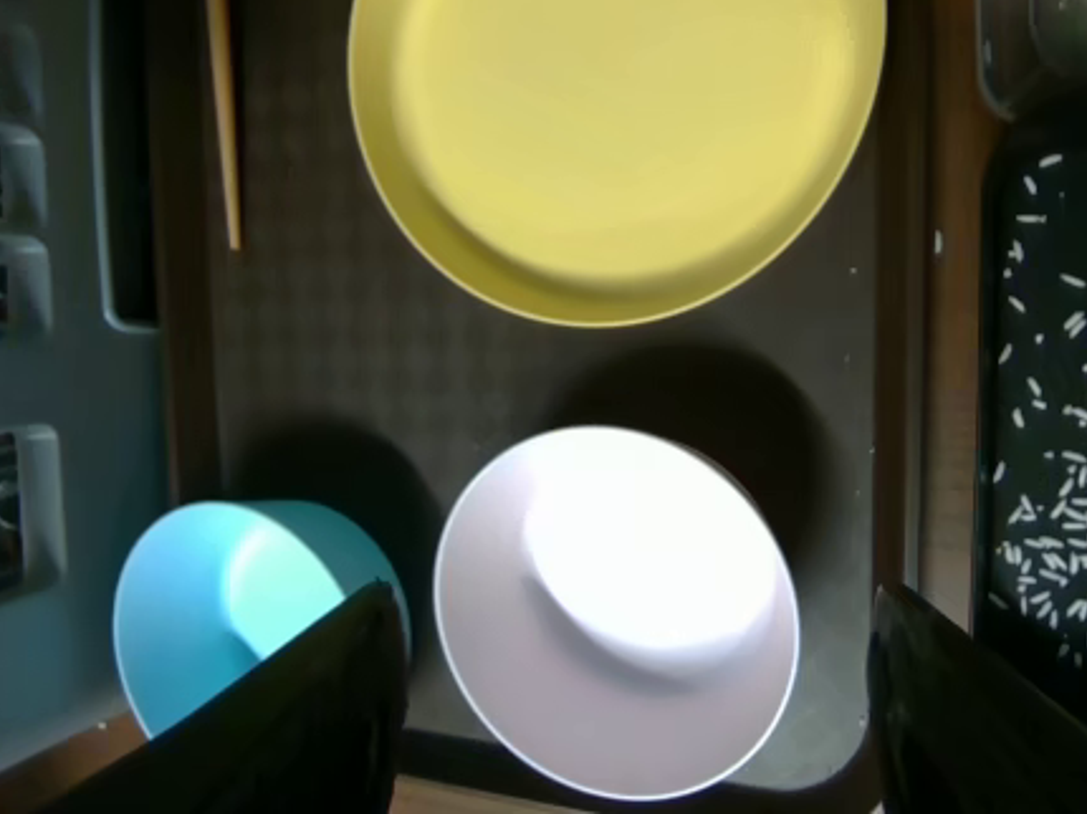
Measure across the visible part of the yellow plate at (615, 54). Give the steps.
Real size ≈ 17.9 cm
Edge pixels: (355, 115), (868, 115)
Size in pixels = 868 - 355 = 513 px
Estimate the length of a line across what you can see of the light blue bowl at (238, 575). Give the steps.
Real size ≈ 10.9 cm
Edge pixels: (115, 640), (377, 547)
Size in pixels = √((377 - 115)² + (640 - 547)²) = 278 px
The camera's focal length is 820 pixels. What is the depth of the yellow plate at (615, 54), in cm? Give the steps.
Distance = focal length · real size / size in pixels = 820 · 17.9 / 513 = 28.6 cm
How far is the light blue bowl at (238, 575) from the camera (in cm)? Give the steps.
Distance = focal length · real size / size in pixels = 820 · 10.9 / 278 = 32.2 cm
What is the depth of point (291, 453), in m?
0.340
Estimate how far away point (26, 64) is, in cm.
29.3
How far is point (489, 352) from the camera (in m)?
0.309
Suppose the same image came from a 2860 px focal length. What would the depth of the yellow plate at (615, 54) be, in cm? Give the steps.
Distance = focal length · real size / size in pixels = 2860 · 17.9 / 513 = 99.8 cm
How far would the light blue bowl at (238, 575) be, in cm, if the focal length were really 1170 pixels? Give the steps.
Distance = focal length · real size / size in pixels = 1170 · 10.9 / 278 = 45.9 cm
